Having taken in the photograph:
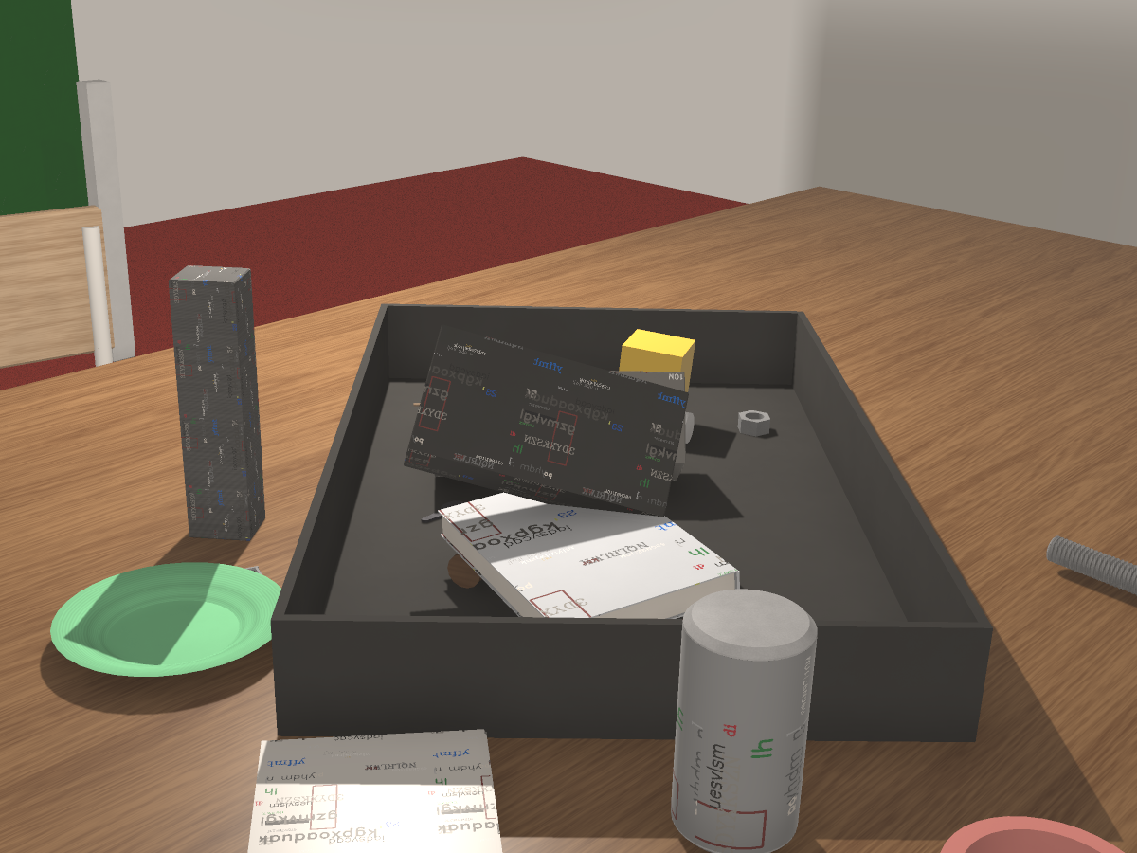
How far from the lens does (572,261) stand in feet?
5.84

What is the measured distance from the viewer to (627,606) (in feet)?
2.76

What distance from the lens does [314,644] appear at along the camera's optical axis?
0.78m

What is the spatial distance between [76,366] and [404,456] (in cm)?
317.1

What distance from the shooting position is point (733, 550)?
1029 mm

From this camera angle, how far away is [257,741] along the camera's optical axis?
0.80 metres

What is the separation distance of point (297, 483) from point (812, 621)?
0.55m

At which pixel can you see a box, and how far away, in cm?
(546, 426), 94.9 cm

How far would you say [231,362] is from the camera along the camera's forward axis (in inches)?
38.52

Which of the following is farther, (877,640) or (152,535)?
(152,535)

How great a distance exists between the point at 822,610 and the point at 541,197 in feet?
17.92

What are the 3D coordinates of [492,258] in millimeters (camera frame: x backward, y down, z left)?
(-5298, -631, 286)

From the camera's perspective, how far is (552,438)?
0.95 m

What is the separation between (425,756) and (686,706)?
15.3 centimetres

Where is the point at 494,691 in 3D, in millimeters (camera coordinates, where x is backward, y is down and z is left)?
(-794, 149, 42)

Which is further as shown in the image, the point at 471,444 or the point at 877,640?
the point at 471,444

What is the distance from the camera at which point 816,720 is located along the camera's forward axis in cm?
80.6

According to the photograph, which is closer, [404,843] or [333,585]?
[404,843]
